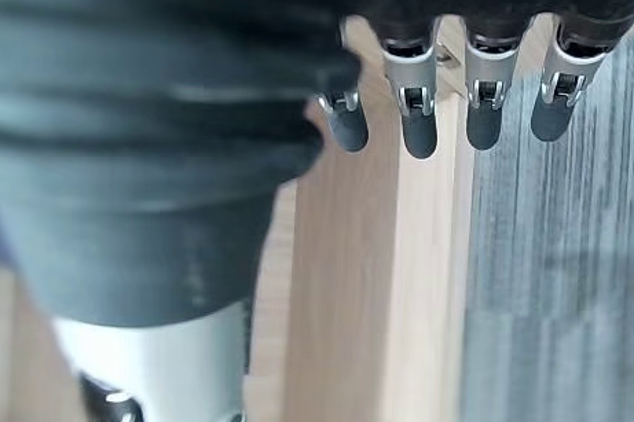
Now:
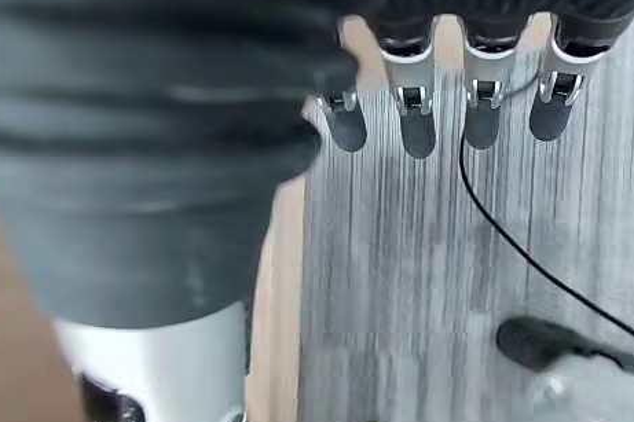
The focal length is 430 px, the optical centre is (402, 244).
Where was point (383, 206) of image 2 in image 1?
[549, 176]
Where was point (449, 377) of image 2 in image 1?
[619, 343]
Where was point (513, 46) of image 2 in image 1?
on the gripper
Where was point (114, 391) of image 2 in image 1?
on the gripper
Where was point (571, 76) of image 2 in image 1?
on the gripper
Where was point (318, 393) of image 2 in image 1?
[479, 354]
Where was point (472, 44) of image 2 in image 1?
on the gripper
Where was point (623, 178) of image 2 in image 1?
out of view
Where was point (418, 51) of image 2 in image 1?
on the gripper
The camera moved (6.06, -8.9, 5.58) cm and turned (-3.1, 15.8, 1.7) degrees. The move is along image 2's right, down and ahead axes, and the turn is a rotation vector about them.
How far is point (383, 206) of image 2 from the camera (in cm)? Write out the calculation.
In image 1: (549, 176)
Lens distortion: small
Corrected for the turn = (549, 176) rotated by (3.1, -15.8, -1.7) degrees = (424, 154)
Shift in y = 154 − 206 = -52 px
Pixels from centre = 154 − 244 = -90 px
Depth = (focal length × move down − pixels from centre × move ahead) ÷ shift = (430 × (-8.9) − (-90) × 5.58) ÷ (-52) = (-3827 − (-502.2)) ÷ (-52) = -3324.8 ÷ (-52) = 63.9 cm
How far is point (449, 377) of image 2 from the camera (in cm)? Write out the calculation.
In image 1: (619, 343)
Lens distortion: small
Corrected for the turn = (619, 343) rotated by (3.1, -15.8, -1.7) degrees = (486, 307)
Shift in y = 307 − 377 = -70 px
Pixels from centre = 307 − 244 = 63 px
Depth = (focal length × move down − pixels from centre × move ahead) ÷ shift = (430 × (-8.9) − 63 × 5.58) ÷ (-70) = (-3827 − 351.54) ÷ (-70) = -4178.54 ÷ (-70) = 59.7 cm
